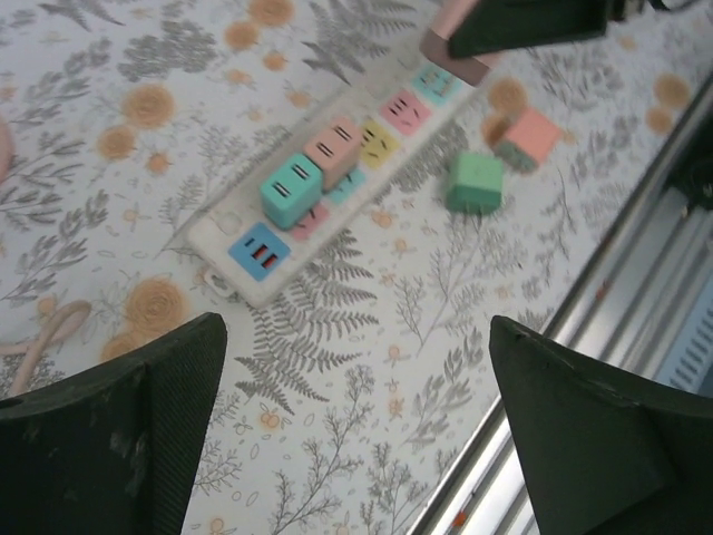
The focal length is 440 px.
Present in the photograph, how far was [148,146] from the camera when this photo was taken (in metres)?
0.36

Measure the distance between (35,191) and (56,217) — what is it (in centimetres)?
2.8

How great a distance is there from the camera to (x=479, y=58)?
252 mm

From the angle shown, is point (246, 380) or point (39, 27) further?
point (39, 27)

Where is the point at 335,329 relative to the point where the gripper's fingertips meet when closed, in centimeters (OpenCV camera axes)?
(-1.4, 3.0, 19.8)

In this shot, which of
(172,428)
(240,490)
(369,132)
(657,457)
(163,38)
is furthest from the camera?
(163,38)

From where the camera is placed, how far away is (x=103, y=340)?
0.32 m

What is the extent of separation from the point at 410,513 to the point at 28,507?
312 millimetres

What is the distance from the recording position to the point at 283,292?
348 millimetres

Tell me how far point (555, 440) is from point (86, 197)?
0.37 m

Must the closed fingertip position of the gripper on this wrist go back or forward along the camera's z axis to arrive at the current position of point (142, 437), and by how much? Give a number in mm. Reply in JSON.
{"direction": "back", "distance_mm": 56}

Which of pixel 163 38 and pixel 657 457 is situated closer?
pixel 657 457

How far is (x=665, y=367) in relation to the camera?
0.38 m

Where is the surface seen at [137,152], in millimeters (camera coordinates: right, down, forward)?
(-178, -96, 358)

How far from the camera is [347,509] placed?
1.046 feet

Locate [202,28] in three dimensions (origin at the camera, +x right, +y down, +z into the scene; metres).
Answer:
(-0.136, -0.217, 0.391)

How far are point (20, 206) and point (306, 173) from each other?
0.766ft

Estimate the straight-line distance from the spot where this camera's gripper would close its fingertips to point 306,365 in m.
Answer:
0.20

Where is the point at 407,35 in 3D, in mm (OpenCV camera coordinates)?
(53, -225, 418)

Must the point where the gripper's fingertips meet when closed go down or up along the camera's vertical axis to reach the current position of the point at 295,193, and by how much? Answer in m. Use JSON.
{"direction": "up", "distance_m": 0.068}

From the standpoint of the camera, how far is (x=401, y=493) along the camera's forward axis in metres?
0.33

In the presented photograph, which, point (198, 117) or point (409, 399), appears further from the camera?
point (198, 117)

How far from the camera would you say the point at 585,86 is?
1.414 ft

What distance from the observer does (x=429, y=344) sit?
35.4 centimetres

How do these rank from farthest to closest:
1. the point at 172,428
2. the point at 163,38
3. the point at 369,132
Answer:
the point at 163,38 > the point at 369,132 > the point at 172,428

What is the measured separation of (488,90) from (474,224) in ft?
0.45

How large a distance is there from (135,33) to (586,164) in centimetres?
42.9
